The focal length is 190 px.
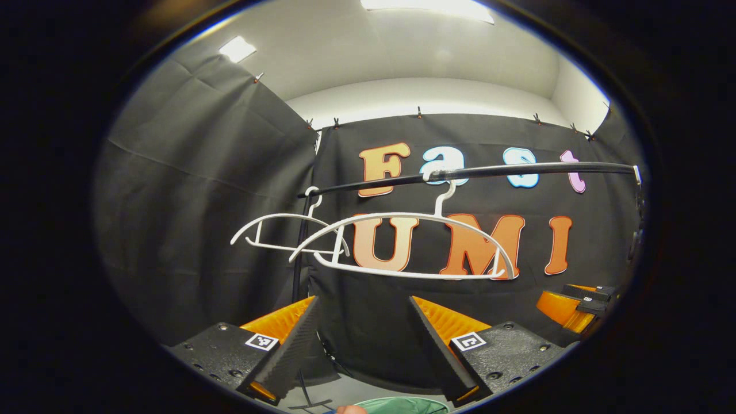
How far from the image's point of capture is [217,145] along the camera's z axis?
0.281 meters

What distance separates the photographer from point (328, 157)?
0.560 meters
